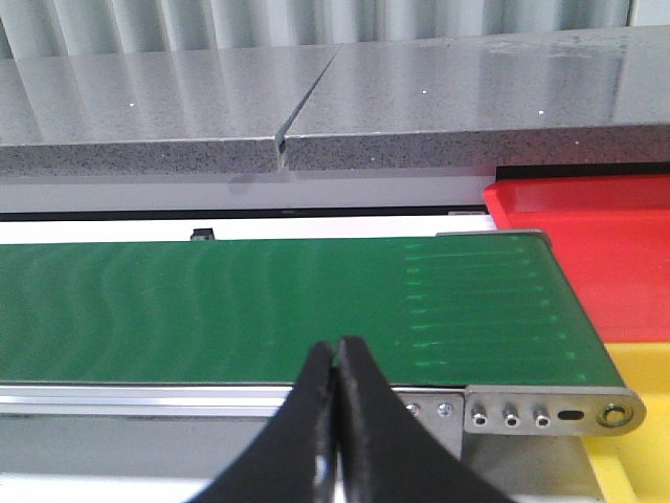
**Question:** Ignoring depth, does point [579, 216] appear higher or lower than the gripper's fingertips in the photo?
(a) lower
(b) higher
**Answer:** b

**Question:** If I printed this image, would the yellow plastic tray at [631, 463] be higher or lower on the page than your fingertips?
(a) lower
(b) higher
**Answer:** a

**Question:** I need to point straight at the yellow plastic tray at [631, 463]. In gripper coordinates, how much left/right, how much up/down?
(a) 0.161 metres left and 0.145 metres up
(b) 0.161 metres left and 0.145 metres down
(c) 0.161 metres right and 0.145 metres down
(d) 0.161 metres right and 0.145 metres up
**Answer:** c

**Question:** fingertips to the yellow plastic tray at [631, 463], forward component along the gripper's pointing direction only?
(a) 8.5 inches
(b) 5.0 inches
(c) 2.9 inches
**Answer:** b

